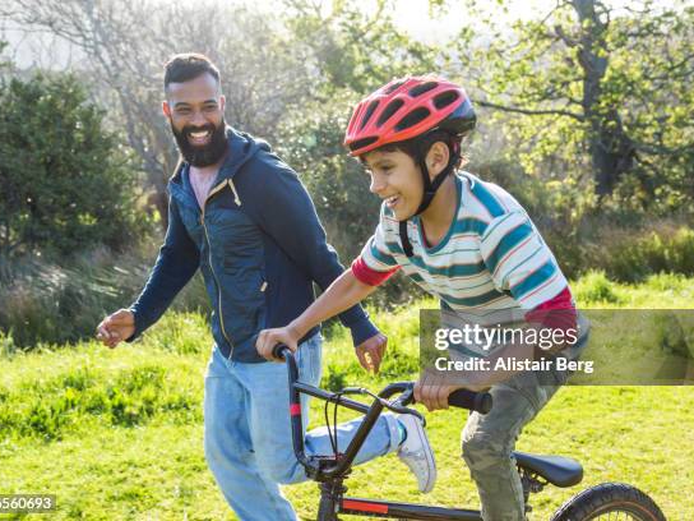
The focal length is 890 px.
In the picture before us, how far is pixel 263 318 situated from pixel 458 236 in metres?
1.01

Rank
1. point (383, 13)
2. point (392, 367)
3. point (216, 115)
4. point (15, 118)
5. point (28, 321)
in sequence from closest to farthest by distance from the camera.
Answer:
point (216, 115) → point (392, 367) → point (28, 321) → point (15, 118) → point (383, 13)

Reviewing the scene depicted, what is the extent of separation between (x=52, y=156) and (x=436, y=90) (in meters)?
10.4

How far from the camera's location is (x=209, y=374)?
3670 millimetres

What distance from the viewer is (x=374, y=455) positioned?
3.45 metres

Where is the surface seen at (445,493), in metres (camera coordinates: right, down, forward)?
(0.54, 1.28, 4.90)

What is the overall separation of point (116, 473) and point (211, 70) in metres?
2.55

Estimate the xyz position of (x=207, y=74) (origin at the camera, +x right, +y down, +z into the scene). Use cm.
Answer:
(-58, -77, 372)

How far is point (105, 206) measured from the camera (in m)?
12.7

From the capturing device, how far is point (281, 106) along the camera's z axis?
15.6 meters

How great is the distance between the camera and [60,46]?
20.8 metres

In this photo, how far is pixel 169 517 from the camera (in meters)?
4.64

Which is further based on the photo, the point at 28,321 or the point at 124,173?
the point at 124,173

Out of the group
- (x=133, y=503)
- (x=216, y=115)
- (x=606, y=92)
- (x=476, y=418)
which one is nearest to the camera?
(x=476, y=418)

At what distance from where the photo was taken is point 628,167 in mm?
16438

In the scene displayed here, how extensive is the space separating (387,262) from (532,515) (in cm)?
208

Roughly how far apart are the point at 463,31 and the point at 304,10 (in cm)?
580

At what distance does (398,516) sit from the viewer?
9.91 ft

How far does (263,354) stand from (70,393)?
352cm

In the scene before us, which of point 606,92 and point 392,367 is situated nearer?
point 392,367

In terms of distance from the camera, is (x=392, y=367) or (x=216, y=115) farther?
(x=392, y=367)

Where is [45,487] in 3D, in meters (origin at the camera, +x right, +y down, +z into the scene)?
(-1.67, 1.25, 4.94)

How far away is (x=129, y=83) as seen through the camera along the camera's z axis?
628 inches
